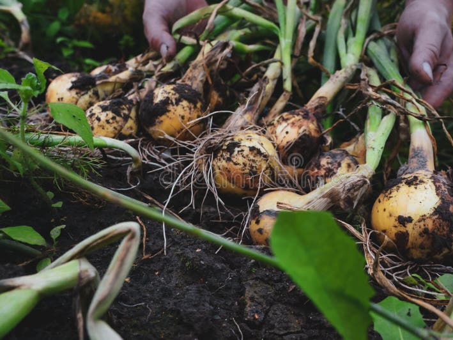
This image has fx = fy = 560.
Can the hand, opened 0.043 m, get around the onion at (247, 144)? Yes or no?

No

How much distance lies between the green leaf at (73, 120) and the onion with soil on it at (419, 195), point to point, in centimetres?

32.2 cm

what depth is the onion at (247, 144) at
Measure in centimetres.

59.0 cm

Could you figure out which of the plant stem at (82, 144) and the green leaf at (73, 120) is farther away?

The plant stem

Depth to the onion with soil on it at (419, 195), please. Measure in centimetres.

53.3 cm

